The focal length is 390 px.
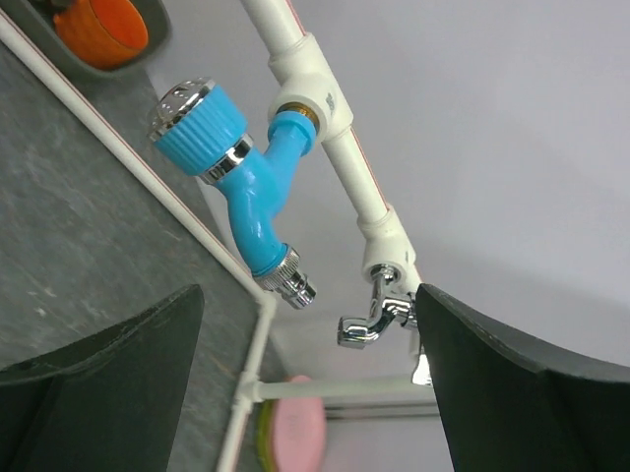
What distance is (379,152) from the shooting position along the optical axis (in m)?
0.628

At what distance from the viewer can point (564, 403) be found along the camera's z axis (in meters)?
0.062

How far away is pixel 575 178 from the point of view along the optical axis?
0.551 m

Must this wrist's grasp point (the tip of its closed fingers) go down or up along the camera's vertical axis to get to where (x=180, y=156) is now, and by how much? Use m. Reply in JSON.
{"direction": "up", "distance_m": 0.053}

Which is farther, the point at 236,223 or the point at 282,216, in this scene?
the point at 282,216

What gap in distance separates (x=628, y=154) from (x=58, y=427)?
67.4 cm

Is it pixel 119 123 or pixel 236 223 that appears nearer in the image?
pixel 236 223

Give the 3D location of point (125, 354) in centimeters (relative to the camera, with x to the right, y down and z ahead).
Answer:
(-4.4, 2.7, 8.9)

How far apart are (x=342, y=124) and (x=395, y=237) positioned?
104mm

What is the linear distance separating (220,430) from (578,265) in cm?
63.0

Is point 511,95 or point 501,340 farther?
point 511,95

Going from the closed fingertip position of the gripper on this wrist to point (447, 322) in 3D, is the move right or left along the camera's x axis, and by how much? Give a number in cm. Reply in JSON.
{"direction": "right", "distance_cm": 4.2}

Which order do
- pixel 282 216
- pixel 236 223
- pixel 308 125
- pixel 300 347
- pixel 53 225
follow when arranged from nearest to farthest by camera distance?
pixel 236 223
pixel 308 125
pixel 53 225
pixel 282 216
pixel 300 347

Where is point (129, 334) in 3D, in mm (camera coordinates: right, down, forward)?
(-46, 24, 95)

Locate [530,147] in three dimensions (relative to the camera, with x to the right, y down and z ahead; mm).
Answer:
(315, -131, 554)

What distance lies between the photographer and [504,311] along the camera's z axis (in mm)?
671

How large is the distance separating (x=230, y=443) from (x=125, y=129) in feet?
1.714

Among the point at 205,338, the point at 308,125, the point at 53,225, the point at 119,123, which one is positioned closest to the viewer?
the point at 308,125

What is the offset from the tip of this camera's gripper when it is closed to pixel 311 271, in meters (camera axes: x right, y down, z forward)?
(-0.002, 0.048, 0.608)

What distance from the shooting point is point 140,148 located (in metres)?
0.606

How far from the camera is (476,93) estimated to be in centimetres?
54.8

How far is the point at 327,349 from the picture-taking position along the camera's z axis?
0.822 metres

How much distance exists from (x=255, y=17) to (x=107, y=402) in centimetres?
20.8

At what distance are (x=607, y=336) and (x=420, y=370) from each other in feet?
1.774

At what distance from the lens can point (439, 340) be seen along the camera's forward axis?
121 millimetres

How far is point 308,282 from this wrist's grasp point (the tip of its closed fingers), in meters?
0.028

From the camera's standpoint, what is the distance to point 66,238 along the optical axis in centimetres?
46.9
